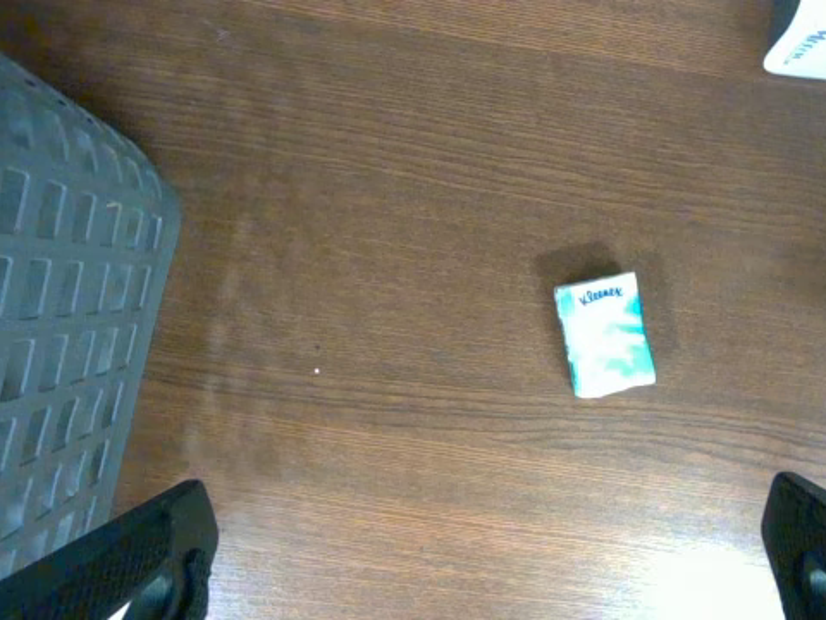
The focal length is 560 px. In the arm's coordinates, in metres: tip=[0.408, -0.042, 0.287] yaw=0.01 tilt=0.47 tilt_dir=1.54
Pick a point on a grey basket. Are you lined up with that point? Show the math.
Grey basket: pixel (57, 198)
Going straight down, the gripper lands at: (483, 365)
Offset right in the picture: about -0.190 m
Offset up in the picture: about 0.083 m
Picture right, in the arm's axes = (cos(yaw), sin(yaw)) = (cos(0.01), sin(0.01)) = (1.000, 0.010)
Picture up, in the arm's axes = (-sin(yaw), cos(yaw)) = (-0.010, 1.000)
Move = offset right * picture right + offset up * picture up = -0.190 * (1.000, 0.010) + 0.083 * (-0.010, 1.000) = (-0.191, 0.081) m
New position = tip + move = (0.408, -0.042) + (-0.191, 0.081) = (0.217, 0.039) m
Length of the move = sqrt((-0.191)^2 + 0.081^2) = 0.207 m
Lined up (within 0.02 m)? 0.207 >= 0.02, so no
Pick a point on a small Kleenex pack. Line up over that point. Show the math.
Small Kleenex pack: pixel (601, 302)
Going straight down, the gripper lands at: (483, 365)
Offset right in the picture: about 0.075 m
Offset up in the picture: about 0.044 m
Picture right, in the arm's axes = (cos(yaw), sin(yaw)) = (cos(0.01), sin(0.01)) = (1.000, 0.010)
Picture up, in the arm's axes = (-sin(yaw), cos(yaw)) = (-0.010, 1.000)
Move = offset right * picture right + offset up * picture up = 0.075 * (1.000, 0.010) + 0.044 * (-0.010, 1.000) = (0.075, 0.045) m
New position = tip + move = (0.408, -0.042) + (0.075, 0.045) = (0.483, 0.003) m
Length of the move = sqrt(0.075^2 + 0.045^2) = 0.087 m
Lined up already (within 0.02 m)? 0.087 >= 0.02, so no
